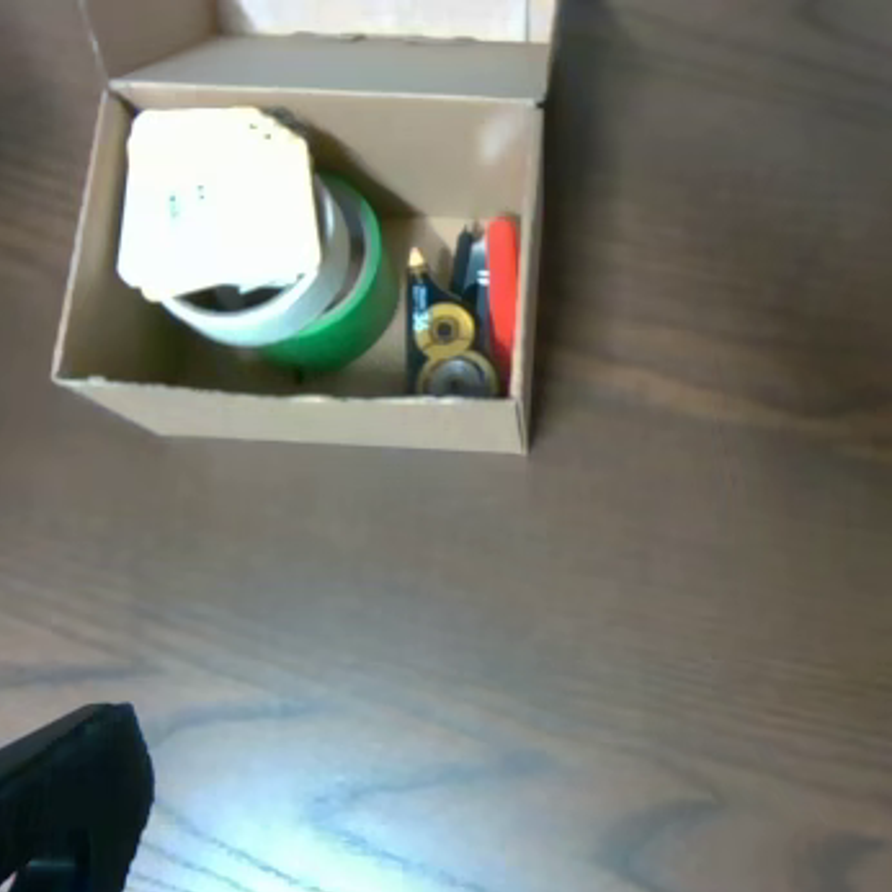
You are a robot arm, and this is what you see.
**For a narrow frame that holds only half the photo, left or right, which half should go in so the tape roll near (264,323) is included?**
left

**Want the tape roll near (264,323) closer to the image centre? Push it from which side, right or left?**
left

